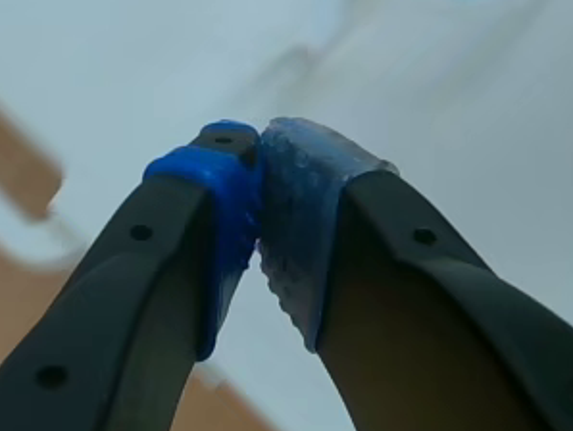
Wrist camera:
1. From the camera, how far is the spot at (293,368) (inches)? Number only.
11
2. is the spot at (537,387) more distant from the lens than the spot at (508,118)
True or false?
False.
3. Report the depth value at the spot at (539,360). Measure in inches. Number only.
3
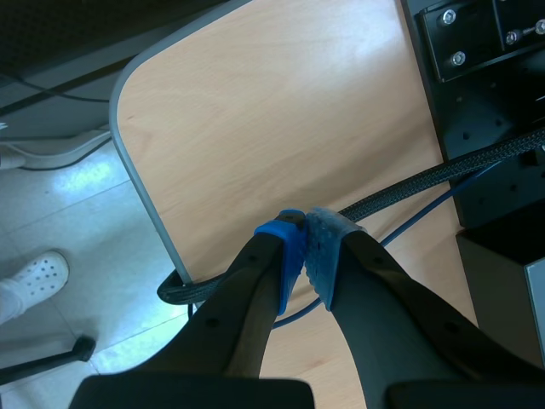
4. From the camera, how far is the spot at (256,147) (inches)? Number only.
10
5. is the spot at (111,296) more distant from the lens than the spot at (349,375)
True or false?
True.
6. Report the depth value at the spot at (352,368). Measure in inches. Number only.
13
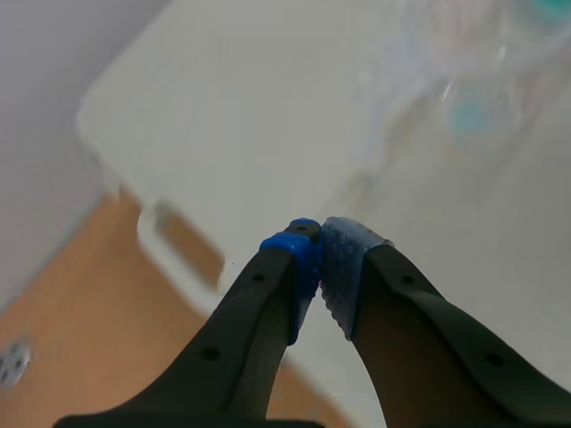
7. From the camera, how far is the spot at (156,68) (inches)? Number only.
17
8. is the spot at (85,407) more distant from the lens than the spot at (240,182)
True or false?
True.
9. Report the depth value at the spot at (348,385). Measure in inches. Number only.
9
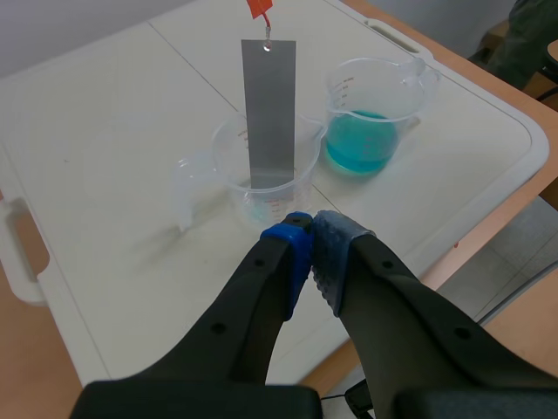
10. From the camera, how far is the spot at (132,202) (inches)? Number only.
14
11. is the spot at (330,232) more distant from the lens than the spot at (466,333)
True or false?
True.
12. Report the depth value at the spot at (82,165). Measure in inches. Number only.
15
